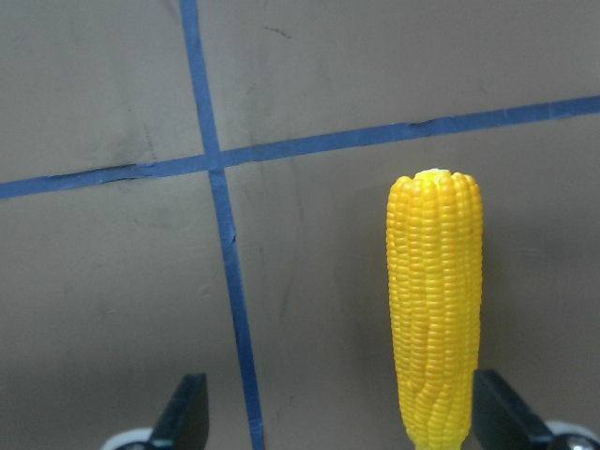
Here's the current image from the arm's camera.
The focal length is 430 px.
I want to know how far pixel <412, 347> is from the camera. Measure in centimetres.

about 23.5 cm

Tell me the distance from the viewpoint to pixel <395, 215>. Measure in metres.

about 0.234 m

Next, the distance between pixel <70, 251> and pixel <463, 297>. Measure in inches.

about 9.8 in

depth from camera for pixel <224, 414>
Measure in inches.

about 11.5 in

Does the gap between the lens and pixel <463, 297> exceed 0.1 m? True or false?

true

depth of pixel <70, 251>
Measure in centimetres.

about 28.9 cm

